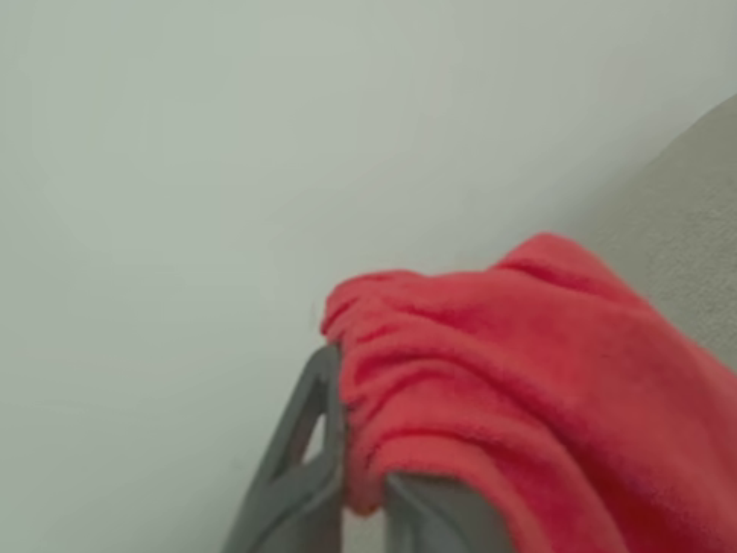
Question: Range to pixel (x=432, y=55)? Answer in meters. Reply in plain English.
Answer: 0.580 m from the camera.

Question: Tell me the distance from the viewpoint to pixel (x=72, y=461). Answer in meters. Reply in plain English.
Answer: Roughly 0.519 m from the viewpoint.

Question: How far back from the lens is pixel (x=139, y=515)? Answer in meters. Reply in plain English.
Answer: About 0.563 m.

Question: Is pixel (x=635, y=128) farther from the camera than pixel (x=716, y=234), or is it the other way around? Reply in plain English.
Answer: Probably pixel (x=635, y=128).

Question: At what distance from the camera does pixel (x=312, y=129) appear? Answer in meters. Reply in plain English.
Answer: Close to 0.543 m.

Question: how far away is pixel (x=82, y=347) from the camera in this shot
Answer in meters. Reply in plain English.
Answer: Looks like 0.497 m.

